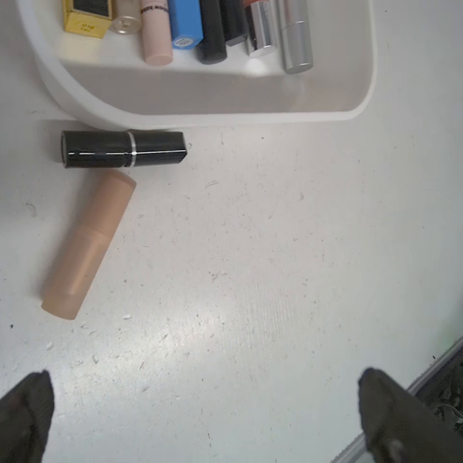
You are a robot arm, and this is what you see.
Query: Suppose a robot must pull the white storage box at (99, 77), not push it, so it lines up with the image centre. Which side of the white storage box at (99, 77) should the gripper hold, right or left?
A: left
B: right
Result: B
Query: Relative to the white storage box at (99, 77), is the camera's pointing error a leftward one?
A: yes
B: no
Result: B
